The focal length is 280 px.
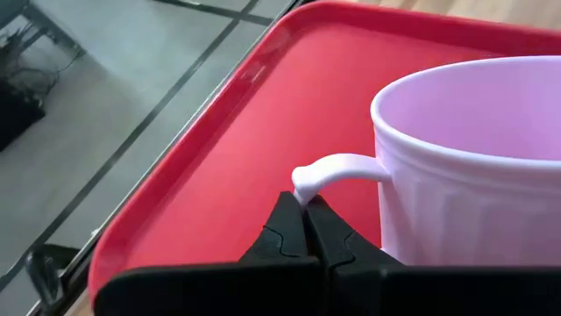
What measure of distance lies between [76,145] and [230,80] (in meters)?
1.971

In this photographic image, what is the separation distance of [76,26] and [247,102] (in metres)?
3.221

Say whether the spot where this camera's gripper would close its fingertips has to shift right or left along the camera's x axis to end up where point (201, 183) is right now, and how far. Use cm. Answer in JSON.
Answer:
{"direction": "left", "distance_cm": 10.4}

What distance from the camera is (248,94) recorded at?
37.2 cm

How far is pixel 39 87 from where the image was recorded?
2.237 m

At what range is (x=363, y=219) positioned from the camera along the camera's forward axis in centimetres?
25.4

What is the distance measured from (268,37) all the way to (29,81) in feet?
8.932

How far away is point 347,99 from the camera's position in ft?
1.056

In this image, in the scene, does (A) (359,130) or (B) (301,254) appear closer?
(B) (301,254)

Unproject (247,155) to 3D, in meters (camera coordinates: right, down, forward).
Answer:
(-0.040, -0.006, 0.326)

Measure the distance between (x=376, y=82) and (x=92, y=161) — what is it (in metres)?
1.909

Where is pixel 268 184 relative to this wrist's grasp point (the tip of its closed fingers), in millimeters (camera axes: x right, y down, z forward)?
(-25, 6, 190)

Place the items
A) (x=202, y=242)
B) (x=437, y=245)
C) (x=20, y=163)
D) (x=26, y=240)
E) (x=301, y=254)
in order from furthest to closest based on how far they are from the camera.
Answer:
(x=20, y=163)
(x=26, y=240)
(x=202, y=242)
(x=437, y=245)
(x=301, y=254)

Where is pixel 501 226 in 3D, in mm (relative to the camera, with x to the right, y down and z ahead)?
(60, 18, 76)

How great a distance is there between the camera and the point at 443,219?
0.280 ft

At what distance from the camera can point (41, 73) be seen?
2313 mm

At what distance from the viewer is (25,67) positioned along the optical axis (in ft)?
7.337

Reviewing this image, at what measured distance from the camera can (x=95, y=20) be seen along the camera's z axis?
102.88 inches

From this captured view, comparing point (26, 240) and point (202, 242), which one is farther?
point (26, 240)

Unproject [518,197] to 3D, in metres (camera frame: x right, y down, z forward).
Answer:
(0.059, 0.009, 0.070)

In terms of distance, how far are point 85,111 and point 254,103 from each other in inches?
84.90

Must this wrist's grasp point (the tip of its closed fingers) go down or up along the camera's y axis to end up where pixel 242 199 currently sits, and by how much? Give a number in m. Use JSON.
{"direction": "down", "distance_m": 0.022}

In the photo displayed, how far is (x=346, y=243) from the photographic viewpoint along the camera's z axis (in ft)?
0.224

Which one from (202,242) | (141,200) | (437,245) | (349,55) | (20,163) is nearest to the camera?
(437,245)

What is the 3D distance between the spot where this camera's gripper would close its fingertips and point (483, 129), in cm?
9.0

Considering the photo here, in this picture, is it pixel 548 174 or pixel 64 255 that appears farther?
pixel 64 255

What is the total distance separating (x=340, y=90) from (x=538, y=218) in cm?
27.6
